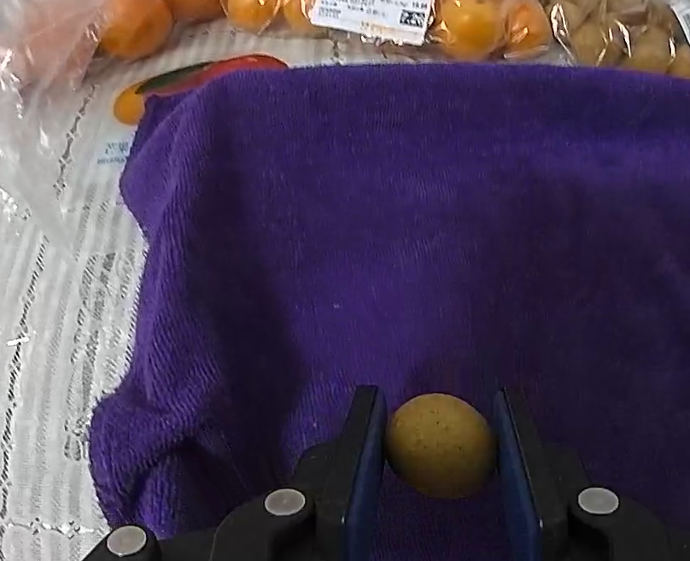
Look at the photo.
Input: What's the camera's distance to the spot at (207, 133)?
Options: 9 centimeters | 16 centimeters | 5 centimeters | 3 centimeters
Output: 16 centimeters
Input: What's the camera's distance to the spot at (619, 357)?
Options: 24 centimeters | 10 centimeters | 15 centimeters | 6 centimeters
Output: 15 centimeters
Input: What's the camera's distance to the spot at (631, 480)?
Options: 4 centimeters | 22 centimeters | 13 centimeters | 8 centimeters
Output: 13 centimeters
Input: What's the camera's distance to the spot at (627, 335)?
Options: 28 centimeters | 15 centimeters
Output: 15 centimeters
Input: What's the camera's distance to the spot at (126, 285)?
Options: 27 centimeters | 17 centimeters
Output: 17 centimeters
Input: What's the camera's distance to the spot at (419, 166)?
Options: 40 centimeters | 19 centimeters
Output: 19 centimeters
Input: What's the range from the camera to the spot at (55, 299)?
Options: 6 centimeters | 10 centimeters | 17 centimeters
Output: 17 centimeters
Input: Please give distance of the spot at (126, 285) from the spot at (631, 480).
Options: 18 centimeters | 11 centimeters
Output: 18 centimeters
